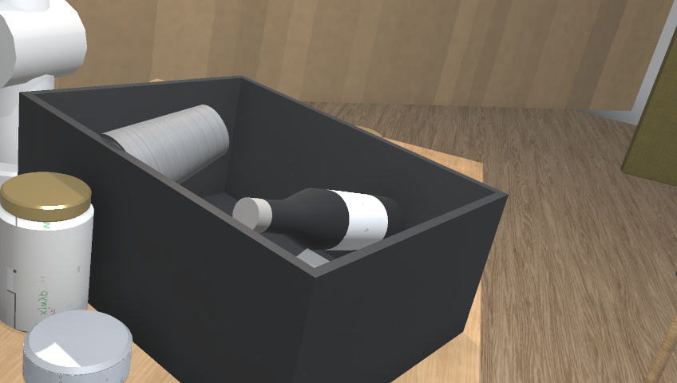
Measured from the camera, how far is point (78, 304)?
617 millimetres

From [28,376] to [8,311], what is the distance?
0.08 metres

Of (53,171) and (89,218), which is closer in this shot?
(89,218)

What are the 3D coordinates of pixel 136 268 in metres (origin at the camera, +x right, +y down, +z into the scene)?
(-0.179, 0.068, 0.597)

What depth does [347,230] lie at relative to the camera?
0.66 meters

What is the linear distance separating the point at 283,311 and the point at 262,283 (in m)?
0.03

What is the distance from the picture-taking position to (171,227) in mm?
553

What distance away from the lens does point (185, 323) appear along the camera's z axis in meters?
0.56

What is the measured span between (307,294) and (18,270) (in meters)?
0.27

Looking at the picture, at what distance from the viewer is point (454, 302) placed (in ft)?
2.27

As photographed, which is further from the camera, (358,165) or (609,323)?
(609,323)

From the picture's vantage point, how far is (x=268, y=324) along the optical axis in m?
0.50

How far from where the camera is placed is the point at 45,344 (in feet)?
1.79

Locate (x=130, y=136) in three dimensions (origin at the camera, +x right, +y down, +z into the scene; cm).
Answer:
(-18.6, -5.0, 60.3)

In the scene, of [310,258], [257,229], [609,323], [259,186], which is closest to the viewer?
[257,229]

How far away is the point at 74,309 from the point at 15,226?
3.96 inches

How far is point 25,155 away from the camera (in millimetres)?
687
